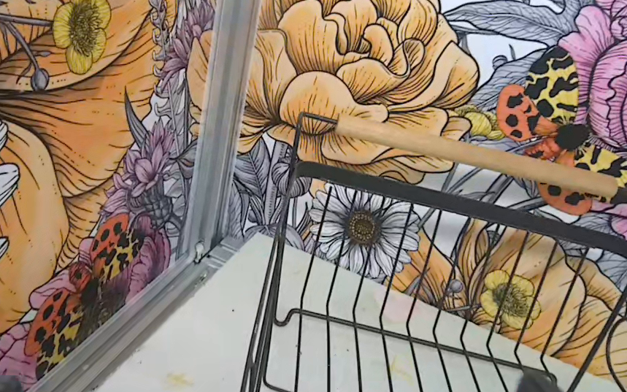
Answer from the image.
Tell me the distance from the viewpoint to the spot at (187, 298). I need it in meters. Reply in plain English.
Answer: Roughly 0.517 m.
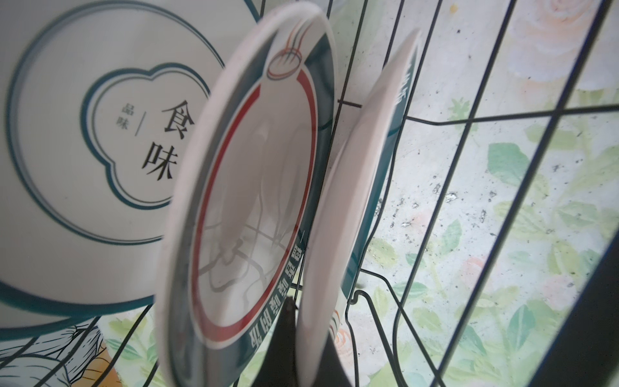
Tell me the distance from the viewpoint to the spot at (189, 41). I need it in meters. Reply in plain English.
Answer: Roughly 0.111 m.
